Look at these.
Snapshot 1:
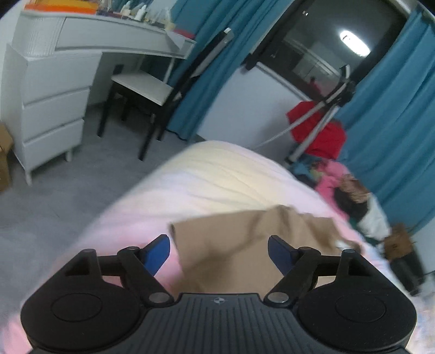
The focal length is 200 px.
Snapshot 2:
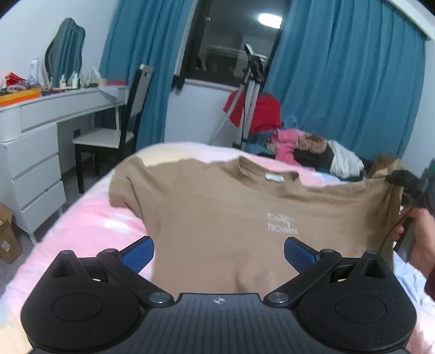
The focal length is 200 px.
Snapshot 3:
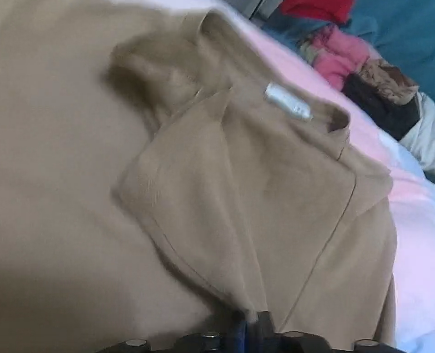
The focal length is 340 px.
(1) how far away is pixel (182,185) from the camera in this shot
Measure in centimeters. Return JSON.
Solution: {"value_cm": 13.8}
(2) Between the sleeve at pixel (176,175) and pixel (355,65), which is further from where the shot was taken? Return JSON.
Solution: {"value": "pixel (355,65)"}
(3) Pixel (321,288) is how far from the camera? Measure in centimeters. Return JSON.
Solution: {"value_cm": 14.9}
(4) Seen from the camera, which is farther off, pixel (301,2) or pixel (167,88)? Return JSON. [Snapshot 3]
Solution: {"value": "pixel (301,2)"}
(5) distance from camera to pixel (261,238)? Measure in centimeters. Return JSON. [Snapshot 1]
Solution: {"value_cm": 28.1}
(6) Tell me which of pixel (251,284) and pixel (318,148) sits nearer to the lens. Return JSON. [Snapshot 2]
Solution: {"value": "pixel (251,284)"}
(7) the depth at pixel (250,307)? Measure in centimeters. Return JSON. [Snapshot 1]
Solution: {"value_cm": 5.5}
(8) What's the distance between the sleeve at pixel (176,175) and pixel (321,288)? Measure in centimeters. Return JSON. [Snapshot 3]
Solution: {"value_cm": 8.6}
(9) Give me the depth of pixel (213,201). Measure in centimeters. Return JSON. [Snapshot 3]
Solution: {"value_cm": 13.7}
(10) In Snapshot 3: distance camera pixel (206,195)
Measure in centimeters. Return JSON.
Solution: {"value_cm": 13.7}
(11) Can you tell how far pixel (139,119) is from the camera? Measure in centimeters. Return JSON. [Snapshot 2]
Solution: {"value_cm": 139.5}
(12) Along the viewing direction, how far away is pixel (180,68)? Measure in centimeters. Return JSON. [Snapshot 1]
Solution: {"value_cm": 129.1}
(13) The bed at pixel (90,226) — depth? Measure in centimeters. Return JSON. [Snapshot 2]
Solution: {"value_cm": 26.7}
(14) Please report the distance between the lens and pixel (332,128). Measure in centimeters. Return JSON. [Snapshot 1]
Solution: {"value_cm": 102.7}
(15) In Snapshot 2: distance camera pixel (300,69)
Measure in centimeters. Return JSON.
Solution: {"value_cm": 129.7}
